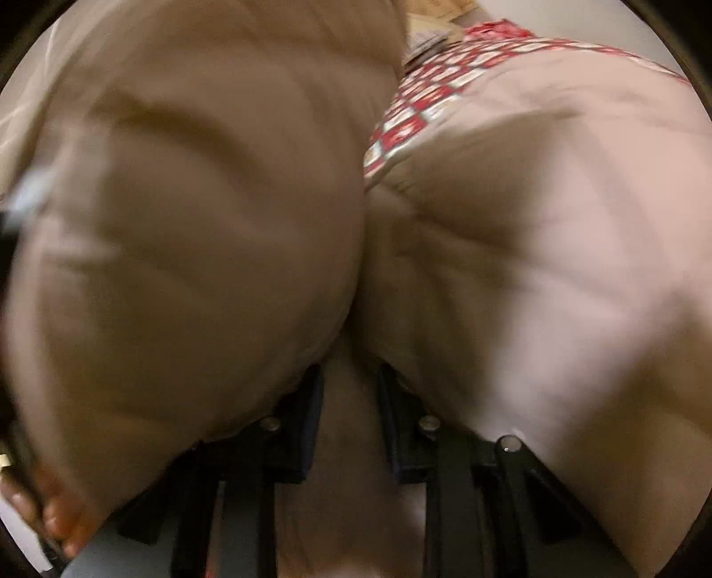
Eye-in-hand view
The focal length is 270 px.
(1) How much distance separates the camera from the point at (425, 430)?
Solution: 7.2 cm
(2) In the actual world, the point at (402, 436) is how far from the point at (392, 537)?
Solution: 3.5 cm
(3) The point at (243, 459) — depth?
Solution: 6.0 cm
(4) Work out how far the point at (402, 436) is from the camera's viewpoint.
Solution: 7.3 cm
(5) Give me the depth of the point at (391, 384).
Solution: 9.6 cm
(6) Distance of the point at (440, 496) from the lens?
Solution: 4.9 cm
